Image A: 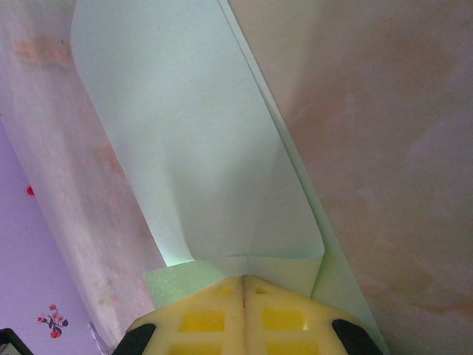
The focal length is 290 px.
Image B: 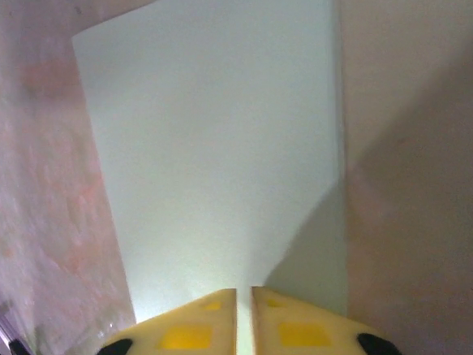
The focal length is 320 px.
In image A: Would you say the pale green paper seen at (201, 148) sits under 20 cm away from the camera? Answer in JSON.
{"estimate": true}
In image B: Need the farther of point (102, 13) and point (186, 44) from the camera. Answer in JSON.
{"estimate": "point (102, 13)"}
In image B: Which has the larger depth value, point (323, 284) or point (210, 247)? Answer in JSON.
{"estimate": "point (210, 247)"}
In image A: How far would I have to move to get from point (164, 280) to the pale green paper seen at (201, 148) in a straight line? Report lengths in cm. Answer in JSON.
{"estimate_cm": 7.5}
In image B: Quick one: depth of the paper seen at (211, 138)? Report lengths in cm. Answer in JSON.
{"estimate_cm": 8.7}
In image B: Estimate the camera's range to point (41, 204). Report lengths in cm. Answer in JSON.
{"estimate_cm": 19.9}
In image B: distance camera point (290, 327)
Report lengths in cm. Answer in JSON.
{"estimate_cm": 7.1}
